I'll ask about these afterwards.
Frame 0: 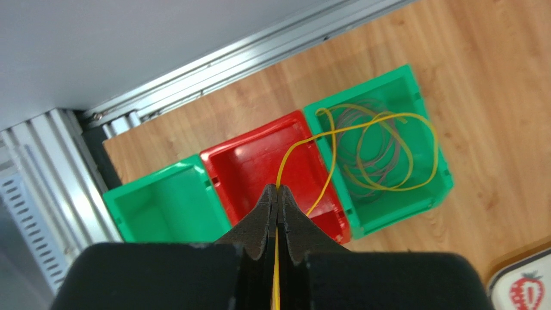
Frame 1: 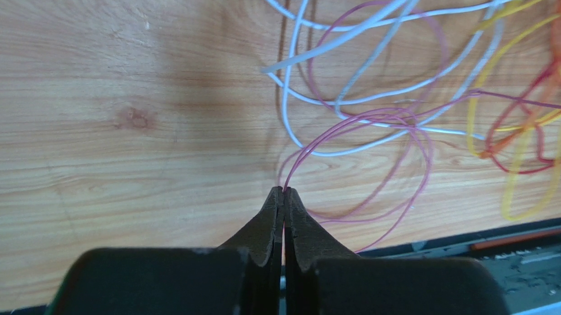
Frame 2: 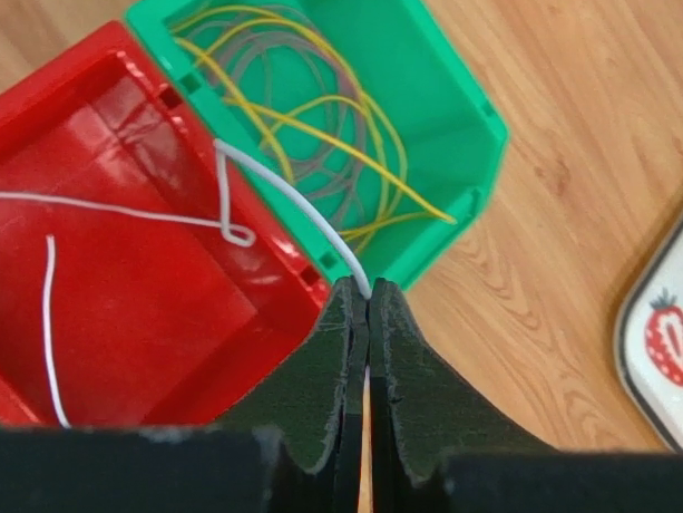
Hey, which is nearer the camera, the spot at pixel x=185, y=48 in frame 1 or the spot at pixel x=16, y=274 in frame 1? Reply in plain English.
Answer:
For the spot at pixel x=185, y=48 in frame 1 versus the spot at pixel x=16, y=274 in frame 1, closer to the camera is the spot at pixel x=185, y=48 in frame 1.
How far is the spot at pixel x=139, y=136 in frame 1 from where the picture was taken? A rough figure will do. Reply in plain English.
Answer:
The camera is separated from the spot at pixel x=139, y=136 in frame 1 by 13 centimeters.
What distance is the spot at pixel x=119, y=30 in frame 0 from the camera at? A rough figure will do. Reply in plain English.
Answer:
The camera depth at the spot at pixel x=119, y=30 in frame 0 is 26 centimeters.
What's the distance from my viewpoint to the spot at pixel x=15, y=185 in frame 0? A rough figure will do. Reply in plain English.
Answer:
The estimated depth of the spot at pixel x=15, y=185 in frame 0 from the camera is 39 centimeters.
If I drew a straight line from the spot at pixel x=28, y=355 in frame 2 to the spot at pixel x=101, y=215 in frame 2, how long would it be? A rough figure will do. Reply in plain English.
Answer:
A straight line from the spot at pixel x=28, y=355 in frame 2 to the spot at pixel x=101, y=215 in frame 2 would be 7 centimeters long.
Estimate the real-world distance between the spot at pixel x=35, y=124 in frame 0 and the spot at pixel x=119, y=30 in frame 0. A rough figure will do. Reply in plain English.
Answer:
The actual distance between the spot at pixel x=35, y=124 in frame 0 and the spot at pixel x=119, y=30 in frame 0 is close to 23 centimeters.
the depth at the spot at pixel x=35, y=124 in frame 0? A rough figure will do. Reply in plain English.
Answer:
The range from the camera to the spot at pixel x=35, y=124 in frame 0 is 38 centimeters.
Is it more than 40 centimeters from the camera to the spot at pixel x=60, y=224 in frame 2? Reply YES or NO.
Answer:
NO
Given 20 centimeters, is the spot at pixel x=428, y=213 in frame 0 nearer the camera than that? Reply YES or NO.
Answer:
NO
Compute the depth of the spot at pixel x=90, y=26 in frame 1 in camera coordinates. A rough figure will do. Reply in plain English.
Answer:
The photo places the spot at pixel x=90, y=26 in frame 1 at a depth of 11 centimeters.
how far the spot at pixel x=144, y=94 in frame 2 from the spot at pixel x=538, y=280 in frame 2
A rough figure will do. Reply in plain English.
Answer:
Measured in 3D, the distance from the spot at pixel x=144, y=94 in frame 2 to the spot at pixel x=538, y=280 in frame 2 is 28 centimeters.
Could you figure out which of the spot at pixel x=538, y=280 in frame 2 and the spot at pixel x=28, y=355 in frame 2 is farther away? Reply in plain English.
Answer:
Ranking the spot at pixel x=538, y=280 in frame 2 and the spot at pixel x=28, y=355 in frame 2 by depth, the farther comes out as the spot at pixel x=538, y=280 in frame 2.
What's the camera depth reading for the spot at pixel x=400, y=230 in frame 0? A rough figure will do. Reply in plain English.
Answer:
The spot at pixel x=400, y=230 in frame 0 appears at a camera distance of 39 centimeters.
